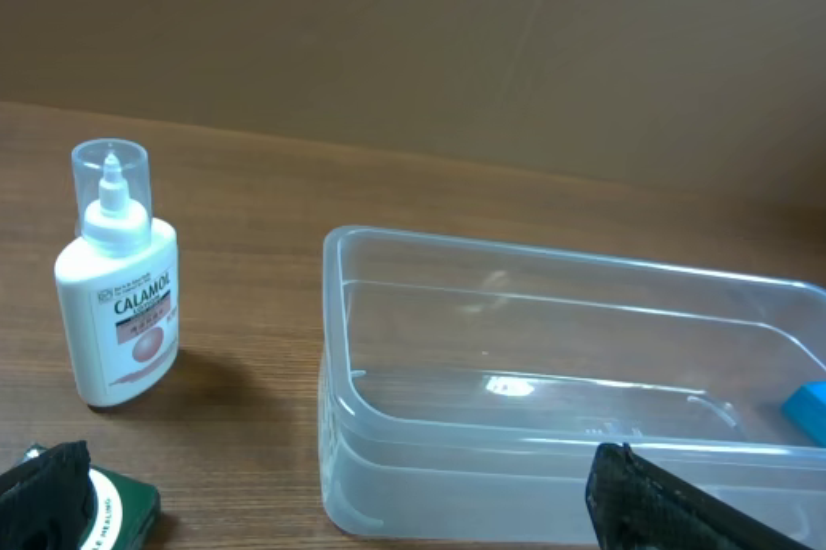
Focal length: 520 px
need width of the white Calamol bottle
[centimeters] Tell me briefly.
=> Something like 5.5cm.
